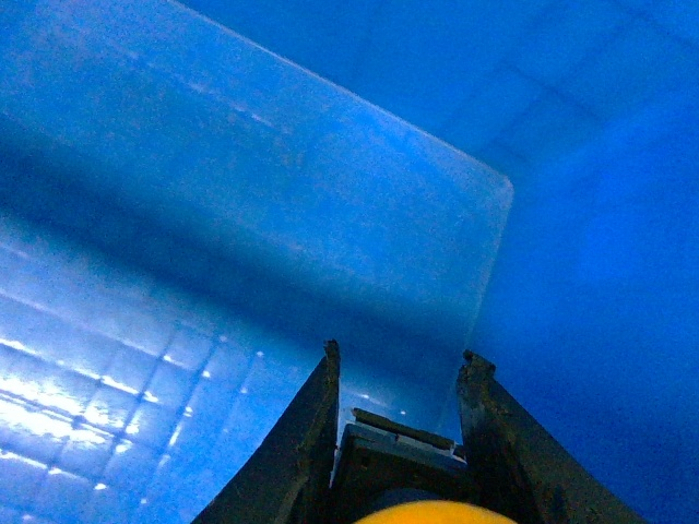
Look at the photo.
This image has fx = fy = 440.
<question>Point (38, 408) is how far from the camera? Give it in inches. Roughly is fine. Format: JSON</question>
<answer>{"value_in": 8}</answer>
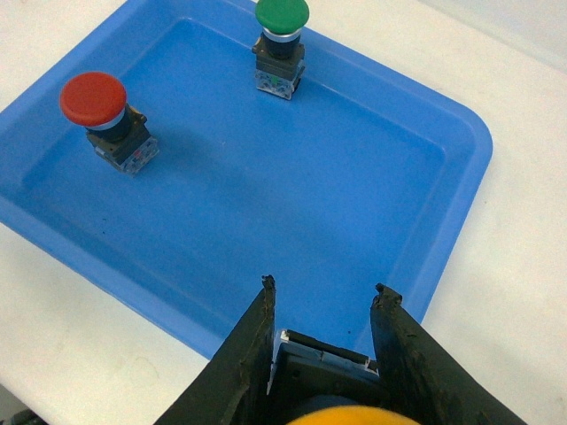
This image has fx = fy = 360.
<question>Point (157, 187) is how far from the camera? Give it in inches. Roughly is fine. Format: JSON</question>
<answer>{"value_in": 11}</answer>
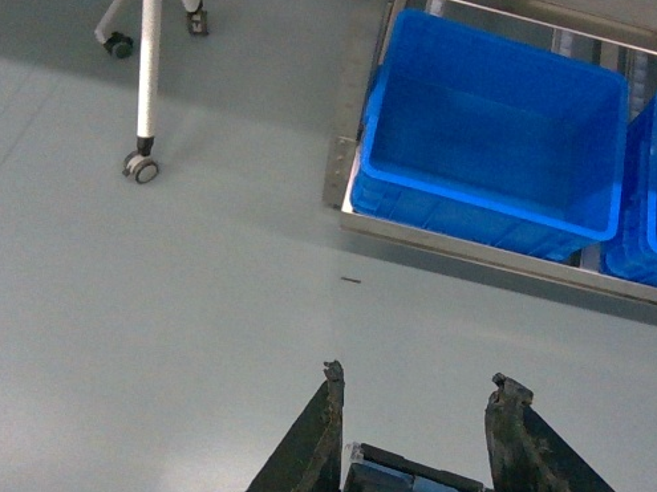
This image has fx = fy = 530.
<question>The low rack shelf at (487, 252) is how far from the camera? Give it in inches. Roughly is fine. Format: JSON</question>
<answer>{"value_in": 37}</answer>
